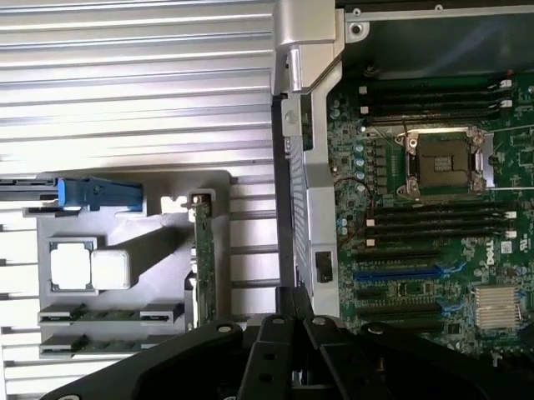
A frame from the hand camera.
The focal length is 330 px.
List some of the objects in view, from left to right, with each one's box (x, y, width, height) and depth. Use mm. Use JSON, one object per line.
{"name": "blue plastic part", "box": [58, 178, 85, 33], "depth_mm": 238}
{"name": "silver computer case", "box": [271, 0, 263, 316], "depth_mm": 200}
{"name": "green motherboard", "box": [328, 73, 206, 284], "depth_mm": 350}
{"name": "blue plastic part", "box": [353, 267, 91, 15], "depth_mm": 350}
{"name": "blue plastic part", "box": [437, 298, 29, 17], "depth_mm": 350}

